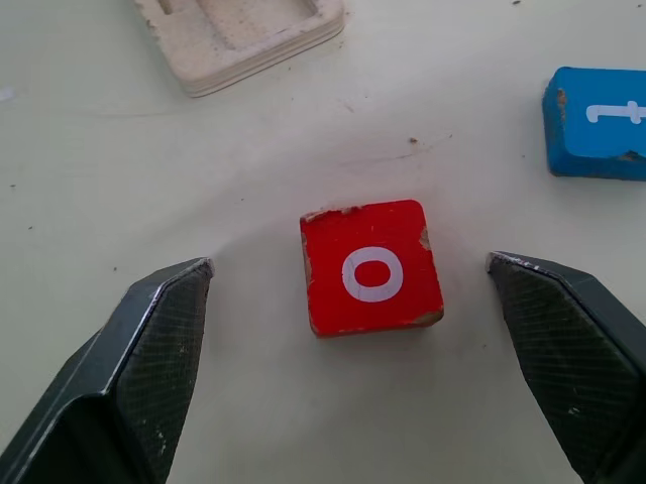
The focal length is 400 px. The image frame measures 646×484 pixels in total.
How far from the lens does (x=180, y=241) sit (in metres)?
0.11

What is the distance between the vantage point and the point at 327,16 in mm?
131

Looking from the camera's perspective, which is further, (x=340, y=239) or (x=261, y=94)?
(x=261, y=94)

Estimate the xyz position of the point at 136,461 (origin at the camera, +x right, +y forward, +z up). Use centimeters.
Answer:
(-2.8, 6.1, -3.4)

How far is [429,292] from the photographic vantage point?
92 mm

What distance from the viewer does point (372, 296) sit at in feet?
0.30

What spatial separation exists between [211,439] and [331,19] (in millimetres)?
129

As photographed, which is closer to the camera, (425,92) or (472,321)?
(472,321)

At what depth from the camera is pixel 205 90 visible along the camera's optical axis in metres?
0.13

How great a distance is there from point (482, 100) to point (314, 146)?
0.174 ft

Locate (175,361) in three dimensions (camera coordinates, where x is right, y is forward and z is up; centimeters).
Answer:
(-2.6, 7.4, -2.2)

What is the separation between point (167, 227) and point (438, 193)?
0.08 metres

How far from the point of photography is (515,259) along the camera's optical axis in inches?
3.44

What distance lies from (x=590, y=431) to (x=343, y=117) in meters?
0.10

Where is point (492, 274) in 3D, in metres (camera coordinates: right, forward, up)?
(0.044, 0.101, -0.009)

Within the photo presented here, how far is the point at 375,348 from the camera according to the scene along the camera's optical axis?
9.8 cm

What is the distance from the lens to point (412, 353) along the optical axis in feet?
0.32

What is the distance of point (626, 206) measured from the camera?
0.10 metres

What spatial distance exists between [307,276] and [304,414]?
3.2 cm

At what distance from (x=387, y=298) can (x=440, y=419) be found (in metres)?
0.03

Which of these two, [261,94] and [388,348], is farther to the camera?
[261,94]
